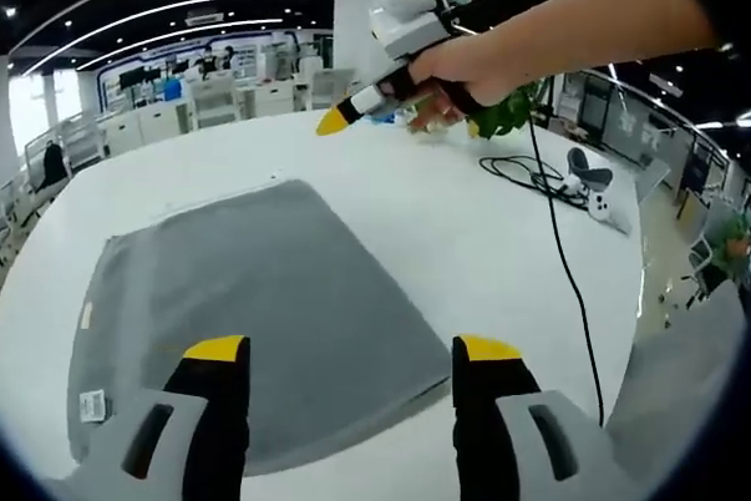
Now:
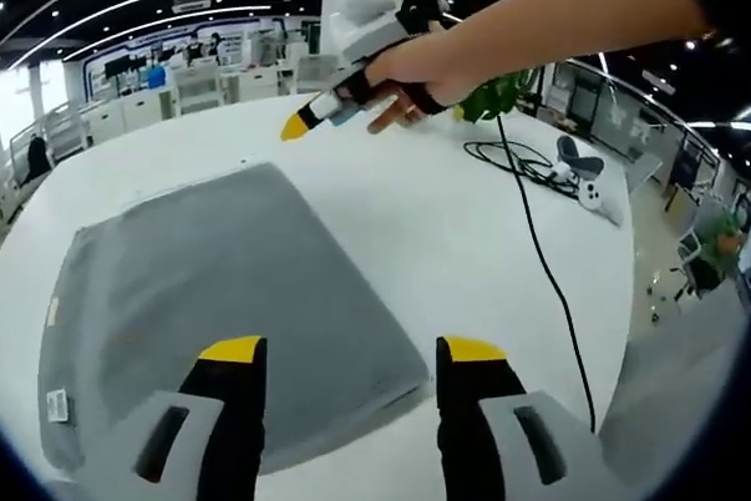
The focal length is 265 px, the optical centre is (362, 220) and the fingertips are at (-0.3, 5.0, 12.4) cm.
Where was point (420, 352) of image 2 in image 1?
[448, 350]
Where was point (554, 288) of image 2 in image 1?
[575, 293]
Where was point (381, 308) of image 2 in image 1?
[414, 313]
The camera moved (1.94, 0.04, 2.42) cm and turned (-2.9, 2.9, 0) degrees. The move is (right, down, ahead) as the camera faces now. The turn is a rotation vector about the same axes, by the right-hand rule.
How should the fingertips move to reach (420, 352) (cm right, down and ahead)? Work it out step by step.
Match in image 1: (448, 350)
Lens distortion: too large to triangulate
Estimated depth ≈ 17.9 cm
Right of the camera ≈ 4.3 cm
Down from the camera ≈ 9.9 cm
From the fingertips = (right, down, depth) − fingertips = (4.3, 9.9, 17.9) − (-0.3, 5.0, 12.4) = (4.6, 4.9, 5.5) cm
Is that point where the fingertips would close? no
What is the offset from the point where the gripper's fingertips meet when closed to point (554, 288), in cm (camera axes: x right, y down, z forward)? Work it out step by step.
Match in image 1: (575, 293)
Lens distortion: too large to triangulate
Estimated depth ≈ 23.7 cm
Right of the camera ≈ 22.1 cm
Down from the camera ≈ 7.8 cm
From the fingertips = (right, down, depth) − fingertips = (22.1, 7.8, 23.7) − (-0.3, 5.0, 12.4) = (22.4, 2.8, 11.3) cm
Is that point where the fingertips would close? no
